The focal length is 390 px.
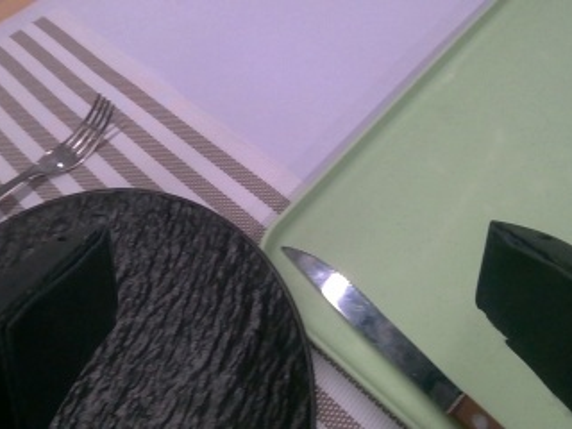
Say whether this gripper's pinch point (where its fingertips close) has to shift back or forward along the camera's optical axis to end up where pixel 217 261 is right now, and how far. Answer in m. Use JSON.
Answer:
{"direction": "forward", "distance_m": 0.080}

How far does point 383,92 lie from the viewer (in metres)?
0.27

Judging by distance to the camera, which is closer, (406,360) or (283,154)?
(406,360)

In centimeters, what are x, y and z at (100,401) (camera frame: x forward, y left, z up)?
(17.1, 8.5, -8.6)

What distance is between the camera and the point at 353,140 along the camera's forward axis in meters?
0.23

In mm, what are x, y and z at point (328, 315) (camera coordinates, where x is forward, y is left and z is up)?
(195, -20, -50)

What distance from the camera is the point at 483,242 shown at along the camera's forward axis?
0.703ft

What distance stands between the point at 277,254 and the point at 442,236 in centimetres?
8.9

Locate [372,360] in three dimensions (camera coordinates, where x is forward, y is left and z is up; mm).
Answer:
(185, -40, -68)

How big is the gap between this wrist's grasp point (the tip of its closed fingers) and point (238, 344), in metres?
0.09

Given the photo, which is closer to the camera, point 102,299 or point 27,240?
point 102,299

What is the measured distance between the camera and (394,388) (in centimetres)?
17.9

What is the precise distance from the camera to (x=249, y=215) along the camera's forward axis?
22.5cm

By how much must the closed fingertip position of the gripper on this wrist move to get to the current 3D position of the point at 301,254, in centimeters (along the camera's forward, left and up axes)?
(9.7, -0.6, -1.5)

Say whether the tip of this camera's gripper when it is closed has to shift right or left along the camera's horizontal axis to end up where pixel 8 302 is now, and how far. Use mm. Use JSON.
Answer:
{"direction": "left", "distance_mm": 45}

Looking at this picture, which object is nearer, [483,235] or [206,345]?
[206,345]

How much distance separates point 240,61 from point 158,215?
14.8 cm

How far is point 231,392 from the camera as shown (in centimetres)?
17.0

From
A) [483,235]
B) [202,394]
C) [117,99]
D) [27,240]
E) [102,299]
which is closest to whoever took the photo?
[102,299]

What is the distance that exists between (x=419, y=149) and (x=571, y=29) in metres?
0.17

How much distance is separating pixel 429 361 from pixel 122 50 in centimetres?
30.1

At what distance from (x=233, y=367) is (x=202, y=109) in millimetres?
173

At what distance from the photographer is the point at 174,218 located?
202 mm

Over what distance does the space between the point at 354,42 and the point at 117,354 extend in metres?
0.27

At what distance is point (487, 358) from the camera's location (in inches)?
7.34

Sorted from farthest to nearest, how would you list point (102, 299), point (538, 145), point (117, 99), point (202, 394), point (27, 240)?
point (117, 99) > point (538, 145) > point (27, 240) > point (202, 394) > point (102, 299)

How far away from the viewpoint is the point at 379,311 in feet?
0.64
